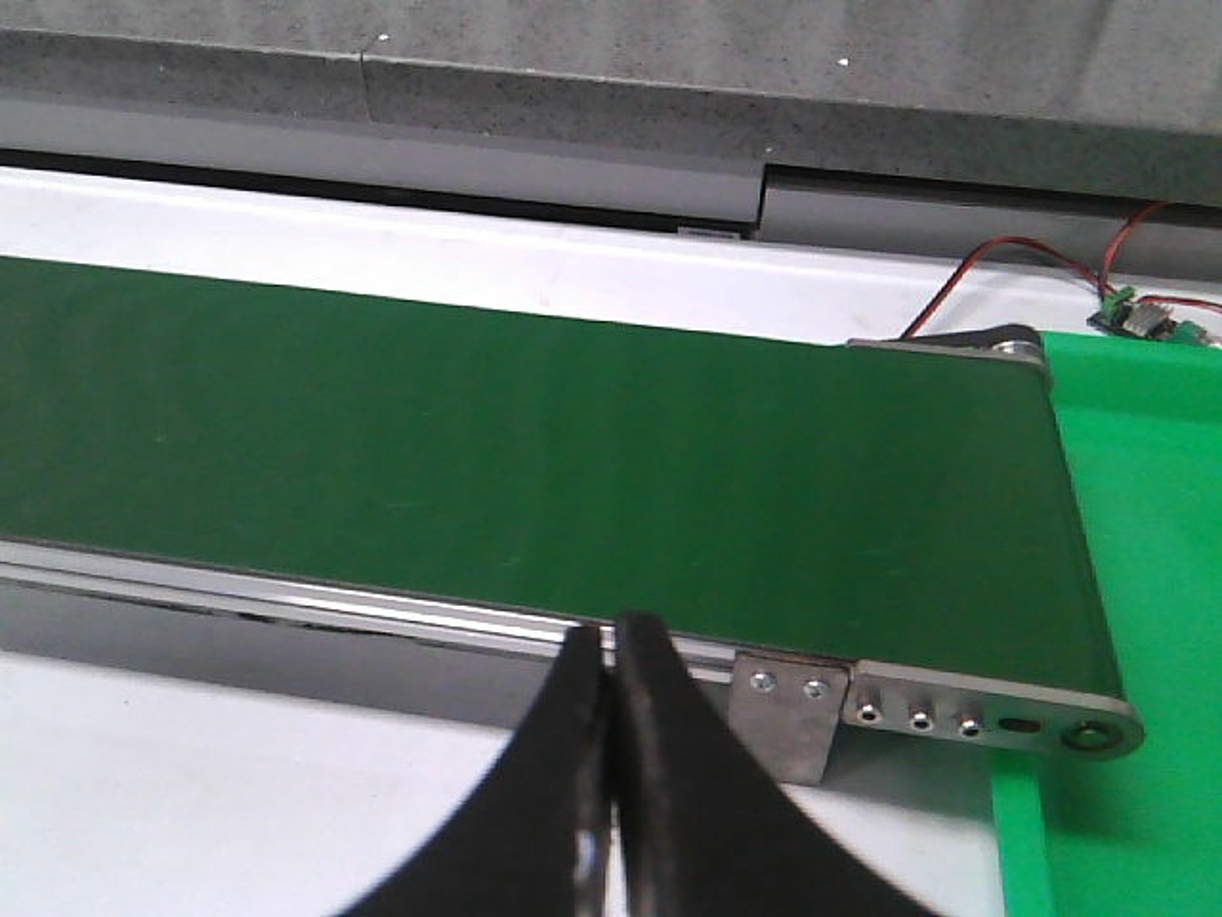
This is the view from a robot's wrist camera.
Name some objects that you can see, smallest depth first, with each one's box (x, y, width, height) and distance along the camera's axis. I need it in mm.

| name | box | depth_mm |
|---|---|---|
| bright green mat | [995, 334, 227, 583] | 302 |
| dark green flat panel | [0, 260, 1119, 433] | 317 |
| small green circuit board | [1088, 287, 130, 59] | 463 |

